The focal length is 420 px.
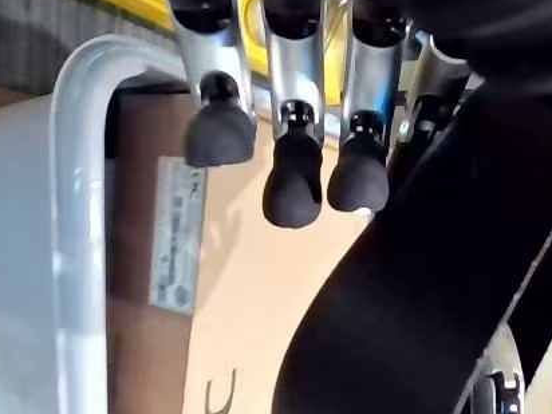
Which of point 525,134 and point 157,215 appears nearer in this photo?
point 525,134

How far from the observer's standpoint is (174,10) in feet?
0.33

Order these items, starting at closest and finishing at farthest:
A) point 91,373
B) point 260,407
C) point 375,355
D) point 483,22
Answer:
1. point 483,22
2. point 375,355
3. point 91,373
4. point 260,407

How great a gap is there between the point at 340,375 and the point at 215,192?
0.26m

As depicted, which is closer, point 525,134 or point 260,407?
point 525,134

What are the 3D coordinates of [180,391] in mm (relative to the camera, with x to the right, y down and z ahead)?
(-74, 145, 329)

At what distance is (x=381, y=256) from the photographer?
0.10 m

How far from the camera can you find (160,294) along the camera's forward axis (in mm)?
336

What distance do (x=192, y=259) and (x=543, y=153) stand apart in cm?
27.2

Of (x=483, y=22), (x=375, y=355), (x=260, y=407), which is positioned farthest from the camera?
(x=260, y=407)

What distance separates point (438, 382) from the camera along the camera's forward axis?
0.280 ft

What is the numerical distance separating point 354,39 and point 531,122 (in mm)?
49

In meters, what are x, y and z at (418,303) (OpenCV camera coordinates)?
(0.033, 0.023, 0.093)

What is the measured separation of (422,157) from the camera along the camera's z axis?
110mm

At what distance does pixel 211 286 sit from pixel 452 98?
26.9cm

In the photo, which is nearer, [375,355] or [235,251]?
[375,355]

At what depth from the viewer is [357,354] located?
9.6cm

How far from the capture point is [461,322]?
0.288 ft

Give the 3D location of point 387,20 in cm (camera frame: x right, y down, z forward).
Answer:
(2.6, -4.2, 9.6)

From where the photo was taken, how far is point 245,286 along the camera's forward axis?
0.38 m

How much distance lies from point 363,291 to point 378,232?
0.054 feet

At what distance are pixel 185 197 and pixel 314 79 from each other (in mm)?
237

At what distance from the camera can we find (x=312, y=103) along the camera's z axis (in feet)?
0.38
